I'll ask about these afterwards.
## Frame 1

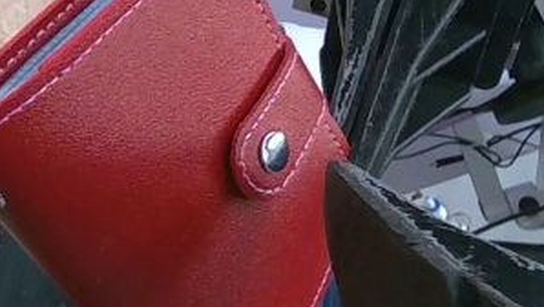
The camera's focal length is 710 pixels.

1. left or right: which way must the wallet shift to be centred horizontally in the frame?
right
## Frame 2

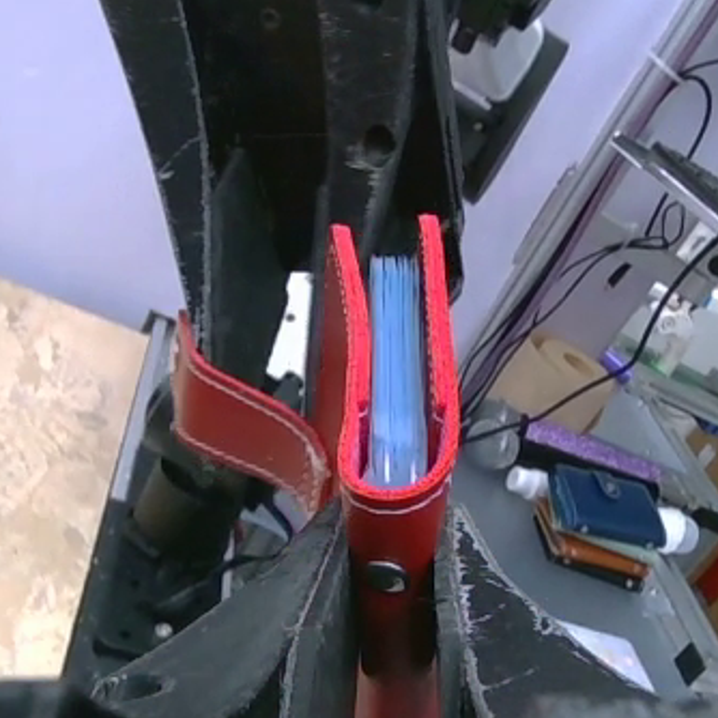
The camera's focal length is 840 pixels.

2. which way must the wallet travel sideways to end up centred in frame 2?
left
